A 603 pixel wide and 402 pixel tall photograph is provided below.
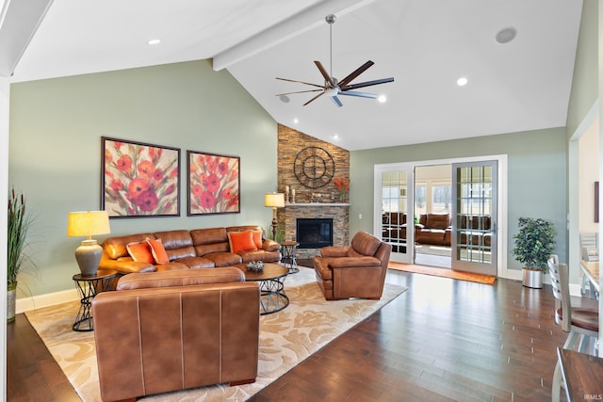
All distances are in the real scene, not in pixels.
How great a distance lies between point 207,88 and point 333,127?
2.83 m

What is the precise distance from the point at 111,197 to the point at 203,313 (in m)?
3.56

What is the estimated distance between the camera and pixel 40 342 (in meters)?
3.10

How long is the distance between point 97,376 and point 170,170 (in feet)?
12.0

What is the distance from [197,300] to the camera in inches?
83.0

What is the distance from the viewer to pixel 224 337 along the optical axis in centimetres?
221

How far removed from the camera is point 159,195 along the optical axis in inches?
212

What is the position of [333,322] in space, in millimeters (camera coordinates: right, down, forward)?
(370, 1423, 3600)

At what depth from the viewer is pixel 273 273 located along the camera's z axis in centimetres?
405

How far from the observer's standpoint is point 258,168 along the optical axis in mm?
7195

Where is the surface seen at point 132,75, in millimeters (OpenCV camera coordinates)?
(-2729, -2022, 4961)

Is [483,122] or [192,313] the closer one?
[192,313]

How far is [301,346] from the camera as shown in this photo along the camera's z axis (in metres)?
3.01

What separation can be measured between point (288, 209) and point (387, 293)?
3.47m

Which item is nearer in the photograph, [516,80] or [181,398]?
[181,398]

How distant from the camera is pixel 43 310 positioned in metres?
3.99

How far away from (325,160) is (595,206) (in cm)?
527

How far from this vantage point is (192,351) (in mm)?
2184

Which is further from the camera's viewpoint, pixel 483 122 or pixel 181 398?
pixel 483 122

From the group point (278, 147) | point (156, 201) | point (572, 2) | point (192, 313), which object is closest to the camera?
point (192, 313)

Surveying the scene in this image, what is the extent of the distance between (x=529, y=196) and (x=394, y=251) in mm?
2958

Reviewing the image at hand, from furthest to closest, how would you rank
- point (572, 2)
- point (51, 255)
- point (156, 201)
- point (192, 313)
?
point (156, 201), point (51, 255), point (572, 2), point (192, 313)

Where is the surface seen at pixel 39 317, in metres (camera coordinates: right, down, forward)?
(-3.19, 1.42, 3.74)
